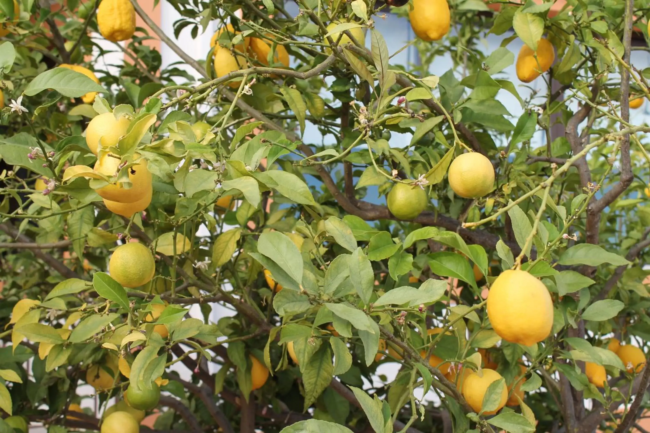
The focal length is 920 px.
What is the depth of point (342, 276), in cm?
106.9
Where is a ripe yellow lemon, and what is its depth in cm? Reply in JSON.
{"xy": [520, 307], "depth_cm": 99.3}
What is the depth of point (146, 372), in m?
1.15
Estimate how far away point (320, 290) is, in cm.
109.0
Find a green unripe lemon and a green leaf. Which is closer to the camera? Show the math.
Green unripe lemon: pixel (406, 201), depth ≈ 130.7 cm
Green leaf: pixel (62, 83), depth ≈ 113.4 cm
Compare the depths: 113.4 < 130.7
Closer to the camera: green leaf
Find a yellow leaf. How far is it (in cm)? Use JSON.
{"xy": [82, 173], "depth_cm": 97.6}
